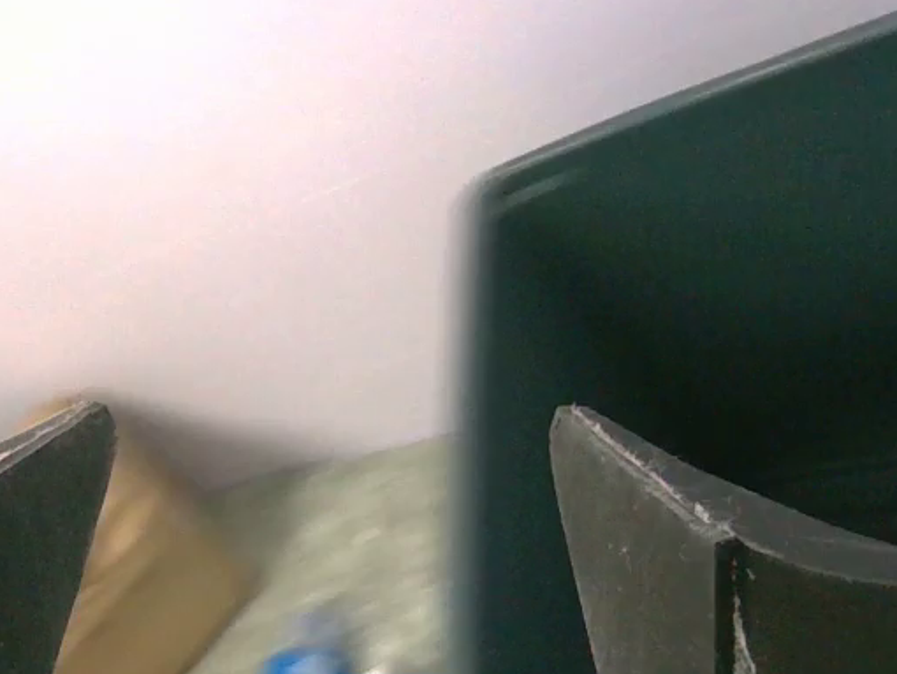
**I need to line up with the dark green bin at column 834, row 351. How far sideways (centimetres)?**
Right 27.6 centimetres.

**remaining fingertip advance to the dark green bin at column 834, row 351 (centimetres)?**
About 18.9 centimetres.

